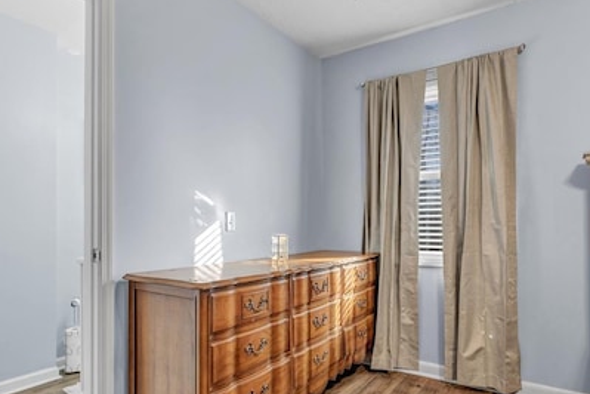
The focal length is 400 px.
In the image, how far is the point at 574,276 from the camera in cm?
248

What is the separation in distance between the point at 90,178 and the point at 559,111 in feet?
8.91

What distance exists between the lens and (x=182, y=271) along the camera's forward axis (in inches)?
78.2

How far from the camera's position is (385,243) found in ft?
9.92

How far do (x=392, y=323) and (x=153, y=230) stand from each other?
1875mm

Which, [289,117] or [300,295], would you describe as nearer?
[300,295]

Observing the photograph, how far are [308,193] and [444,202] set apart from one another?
1096mm

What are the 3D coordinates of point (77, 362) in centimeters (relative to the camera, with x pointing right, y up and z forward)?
(-165, -125, 295)

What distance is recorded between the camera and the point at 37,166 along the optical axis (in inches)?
114

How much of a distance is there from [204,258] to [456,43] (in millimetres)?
2283

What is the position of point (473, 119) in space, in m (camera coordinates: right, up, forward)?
(1.18, 0.51, 2.74)

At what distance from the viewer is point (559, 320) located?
2.51m

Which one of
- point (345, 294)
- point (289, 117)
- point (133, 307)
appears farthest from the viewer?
point (289, 117)

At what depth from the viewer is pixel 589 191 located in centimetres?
248

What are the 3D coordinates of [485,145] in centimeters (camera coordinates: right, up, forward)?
(124, 33, 270)

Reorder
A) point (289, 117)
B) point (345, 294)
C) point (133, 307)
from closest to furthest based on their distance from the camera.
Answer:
point (133, 307) → point (345, 294) → point (289, 117)

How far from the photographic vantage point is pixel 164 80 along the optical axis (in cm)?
215

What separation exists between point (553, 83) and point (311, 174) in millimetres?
1776

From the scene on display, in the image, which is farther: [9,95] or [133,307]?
[9,95]

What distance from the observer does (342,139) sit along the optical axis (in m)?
3.43

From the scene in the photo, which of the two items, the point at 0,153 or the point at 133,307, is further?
the point at 0,153

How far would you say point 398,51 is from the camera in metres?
3.20

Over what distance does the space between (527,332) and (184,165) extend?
2374 millimetres
